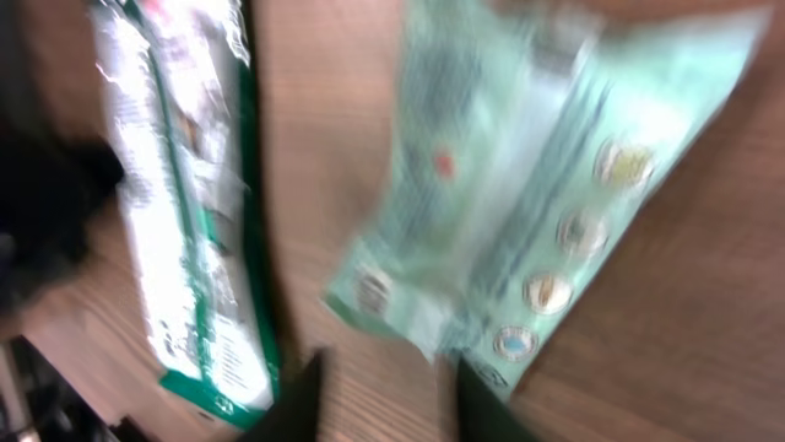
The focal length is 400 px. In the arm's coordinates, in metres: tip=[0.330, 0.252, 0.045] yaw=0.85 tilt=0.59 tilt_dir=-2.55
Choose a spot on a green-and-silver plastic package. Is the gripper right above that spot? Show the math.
Green-and-silver plastic package: pixel (557, 108)
Going straight down, the gripper lands at: (478, 280)
Gap right in the image ≈ 0.019 m
Gap up in the image ≈ 0.060 m
Image right, in the arm's axes = (cos(yaw), sin(yaw)) = (cos(0.85), sin(0.85)) = (0.660, 0.751)
Image up, in the arm's axes = (-sin(yaw), cos(yaw)) = (-0.751, 0.660)
Move = gap right × image right + gap up × image up = 0.019 × (0.660, 0.751) + 0.060 × (-0.751, 0.660) = (-0.033, 0.054) m
Goal = tip + move = (0.330, 0.252) + (-0.033, 0.054) = (0.297, 0.306) m
Distance to move = √((-0.033)² + 0.054²) = 0.063 m
Lined up (within 0.02 m)? 0.063 ≥ 0.02, so no
